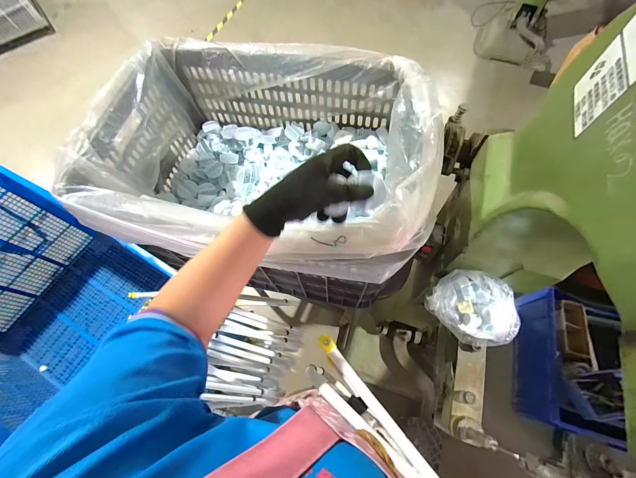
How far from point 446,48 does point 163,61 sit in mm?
2416

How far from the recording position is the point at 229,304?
0.36 m

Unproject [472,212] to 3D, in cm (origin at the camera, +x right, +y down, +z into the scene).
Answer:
(24.9, -4.3, 45.6)

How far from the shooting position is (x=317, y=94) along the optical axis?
657mm

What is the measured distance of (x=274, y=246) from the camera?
384 millimetres

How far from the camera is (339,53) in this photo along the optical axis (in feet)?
1.90

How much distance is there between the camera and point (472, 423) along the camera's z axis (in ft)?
1.40

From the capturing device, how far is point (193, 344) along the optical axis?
11.95 inches

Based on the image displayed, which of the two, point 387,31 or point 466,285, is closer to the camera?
point 466,285

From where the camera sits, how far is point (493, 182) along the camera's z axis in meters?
0.43

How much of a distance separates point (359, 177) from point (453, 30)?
2643 mm

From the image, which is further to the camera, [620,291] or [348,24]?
[348,24]

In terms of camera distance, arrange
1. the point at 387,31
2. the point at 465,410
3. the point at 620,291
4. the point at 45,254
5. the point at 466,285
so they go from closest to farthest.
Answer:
1. the point at 620,291
2. the point at 465,410
3. the point at 466,285
4. the point at 45,254
5. the point at 387,31

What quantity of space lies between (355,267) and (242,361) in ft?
1.99

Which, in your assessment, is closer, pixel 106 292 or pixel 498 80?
pixel 106 292

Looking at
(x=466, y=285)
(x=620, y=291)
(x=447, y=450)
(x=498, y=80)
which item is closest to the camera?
(x=620, y=291)

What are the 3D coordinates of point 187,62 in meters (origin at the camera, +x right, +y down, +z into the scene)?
(-0.300, -0.404, 0.649)

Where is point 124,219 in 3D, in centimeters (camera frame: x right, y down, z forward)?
(-30.5, -3.1, 44.7)

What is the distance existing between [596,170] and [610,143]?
0.02 m

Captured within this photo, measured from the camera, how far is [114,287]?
57.23 inches

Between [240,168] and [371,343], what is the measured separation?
0.93m

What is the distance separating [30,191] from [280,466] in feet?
4.94

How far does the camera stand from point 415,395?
3.840 ft
